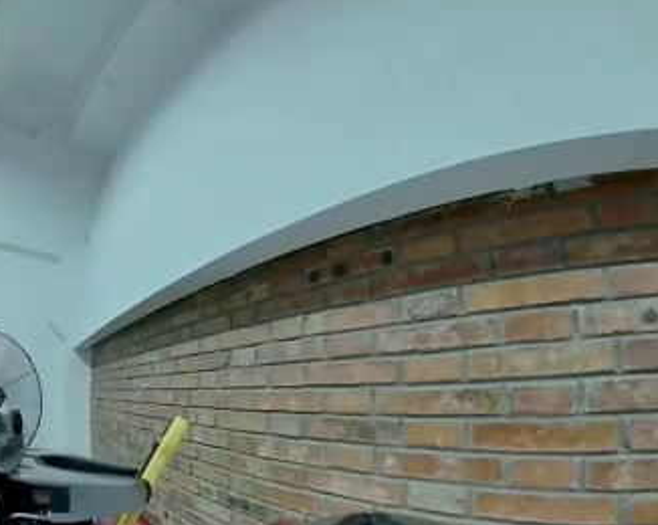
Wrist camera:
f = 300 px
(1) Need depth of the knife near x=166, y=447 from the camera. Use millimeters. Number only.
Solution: 208
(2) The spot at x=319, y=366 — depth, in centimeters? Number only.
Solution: 62.0
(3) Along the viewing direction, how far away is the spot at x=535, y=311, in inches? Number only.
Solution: 15.8
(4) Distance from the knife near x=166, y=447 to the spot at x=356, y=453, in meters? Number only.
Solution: 0.407
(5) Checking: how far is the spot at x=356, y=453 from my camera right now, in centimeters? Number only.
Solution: 49.8
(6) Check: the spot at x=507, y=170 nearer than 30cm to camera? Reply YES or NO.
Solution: NO
